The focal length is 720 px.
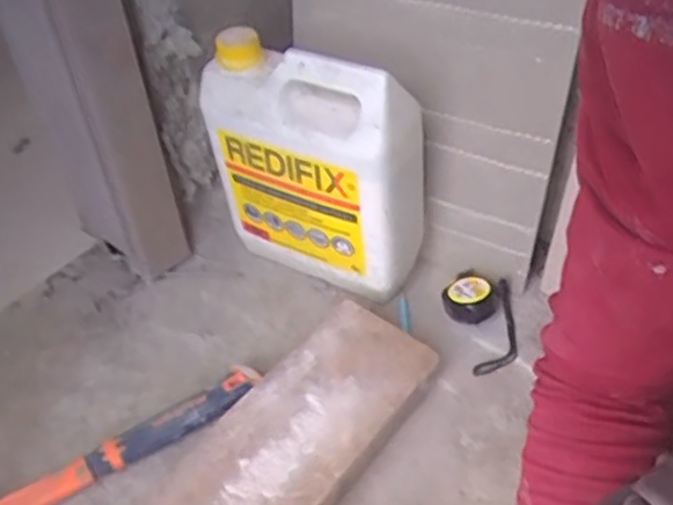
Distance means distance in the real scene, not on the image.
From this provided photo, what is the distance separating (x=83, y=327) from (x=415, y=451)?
0.390 meters

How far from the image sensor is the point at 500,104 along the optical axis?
2.259ft

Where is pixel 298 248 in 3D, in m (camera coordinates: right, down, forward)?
(-0.041, -0.004, 0.779)

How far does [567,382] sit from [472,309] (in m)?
0.358

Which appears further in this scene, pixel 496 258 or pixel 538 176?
pixel 496 258

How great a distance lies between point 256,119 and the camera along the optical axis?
701mm

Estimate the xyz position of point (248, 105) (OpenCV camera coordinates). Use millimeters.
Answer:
(-86, -143, 704)

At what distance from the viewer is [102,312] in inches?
32.18

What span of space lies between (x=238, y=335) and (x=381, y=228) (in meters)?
0.199

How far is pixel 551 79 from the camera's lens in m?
0.641

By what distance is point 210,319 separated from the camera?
79.0 cm

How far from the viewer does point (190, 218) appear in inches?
33.99

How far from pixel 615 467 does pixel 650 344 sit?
72 millimetres

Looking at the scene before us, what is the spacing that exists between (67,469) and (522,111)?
1.726 ft

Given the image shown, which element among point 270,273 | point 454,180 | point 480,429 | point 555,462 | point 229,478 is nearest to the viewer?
point 555,462

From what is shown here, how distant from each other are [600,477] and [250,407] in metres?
0.342

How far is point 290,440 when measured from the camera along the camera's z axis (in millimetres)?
617

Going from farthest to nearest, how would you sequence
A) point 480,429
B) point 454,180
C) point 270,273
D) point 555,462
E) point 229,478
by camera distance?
point 270,273 > point 454,180 > point 480,429 > point 229,478 > point 555,462

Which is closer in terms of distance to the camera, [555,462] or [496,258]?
[555,462]

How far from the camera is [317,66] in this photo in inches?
25.54

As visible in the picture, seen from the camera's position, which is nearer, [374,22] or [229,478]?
[229,478]

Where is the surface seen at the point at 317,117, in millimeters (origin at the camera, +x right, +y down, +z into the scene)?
(-18, -127, 680)

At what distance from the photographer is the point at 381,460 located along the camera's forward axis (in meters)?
0.650
